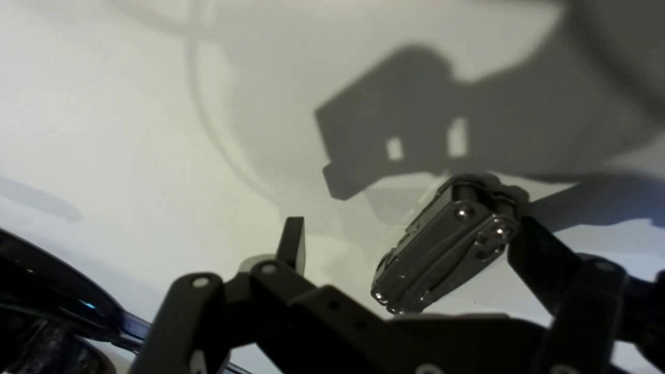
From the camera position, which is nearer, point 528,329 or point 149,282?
point 528,329

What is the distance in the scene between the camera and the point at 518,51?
0.116m

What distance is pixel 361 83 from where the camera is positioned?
137 millimetres

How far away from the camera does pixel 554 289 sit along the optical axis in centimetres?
12.9

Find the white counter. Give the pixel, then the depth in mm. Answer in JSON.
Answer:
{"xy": [145, 139], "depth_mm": 189}

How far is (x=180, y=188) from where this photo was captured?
0.695ft

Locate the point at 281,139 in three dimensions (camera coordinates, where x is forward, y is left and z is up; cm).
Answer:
(16.6, 2.3, 2.2)

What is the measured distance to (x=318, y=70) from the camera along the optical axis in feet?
0.451

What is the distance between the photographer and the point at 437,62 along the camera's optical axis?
12.4cm

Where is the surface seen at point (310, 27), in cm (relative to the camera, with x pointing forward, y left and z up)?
(12.7, 0.8, 5.4)

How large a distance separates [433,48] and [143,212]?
202mm

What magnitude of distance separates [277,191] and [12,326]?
1.141 ft

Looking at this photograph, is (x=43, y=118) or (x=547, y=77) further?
(x=43, y=118)

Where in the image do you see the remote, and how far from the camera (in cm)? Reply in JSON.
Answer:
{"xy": [444, 249], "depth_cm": 15.6}

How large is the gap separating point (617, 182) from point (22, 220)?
37.9cm

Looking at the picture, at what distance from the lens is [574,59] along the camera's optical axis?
11.3 cm

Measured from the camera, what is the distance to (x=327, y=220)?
19.9cm

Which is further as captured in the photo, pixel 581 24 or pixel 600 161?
pixel 600 161

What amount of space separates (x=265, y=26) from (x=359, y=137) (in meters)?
0.054
